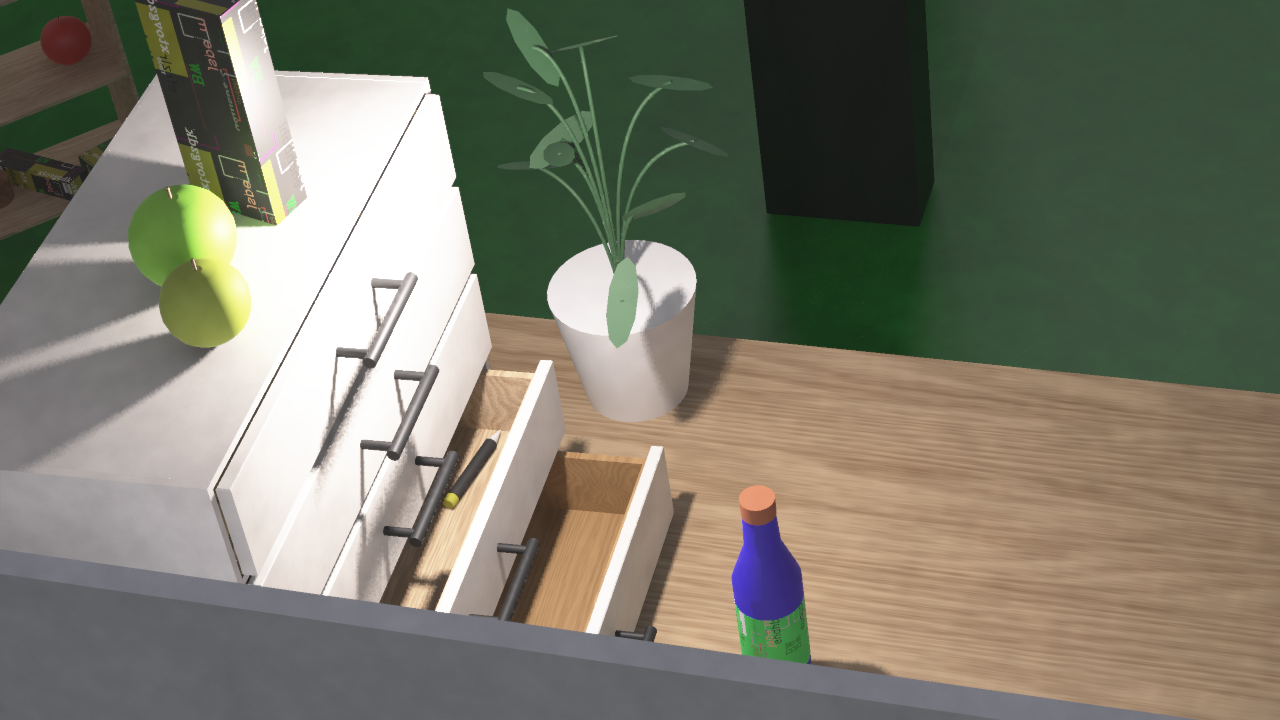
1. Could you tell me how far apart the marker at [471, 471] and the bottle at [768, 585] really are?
Approximately 0.34 meters
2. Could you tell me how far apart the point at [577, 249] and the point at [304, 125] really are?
Approximately 1.74 meters
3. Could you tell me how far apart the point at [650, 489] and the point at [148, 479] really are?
Approximately 0.63 meters
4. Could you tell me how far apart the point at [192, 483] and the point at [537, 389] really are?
Approximately 0.55 meters
